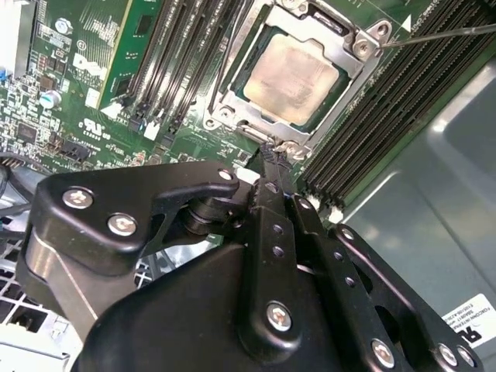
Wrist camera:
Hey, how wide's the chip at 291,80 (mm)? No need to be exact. about 43 millimetres
